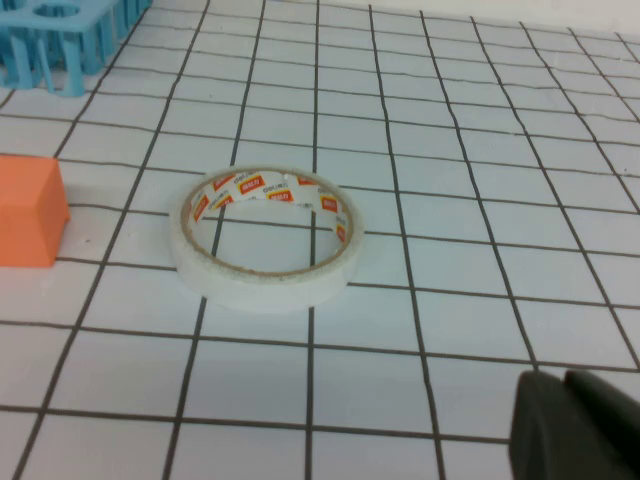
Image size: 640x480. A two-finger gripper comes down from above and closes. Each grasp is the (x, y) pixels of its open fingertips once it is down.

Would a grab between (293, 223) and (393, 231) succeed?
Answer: Yes

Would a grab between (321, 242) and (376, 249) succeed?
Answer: Yes

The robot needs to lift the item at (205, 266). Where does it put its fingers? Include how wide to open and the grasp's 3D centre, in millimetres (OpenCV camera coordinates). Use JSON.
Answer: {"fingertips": [[317, 243], [379, 248]], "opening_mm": 32, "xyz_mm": [18, 0, 309]}

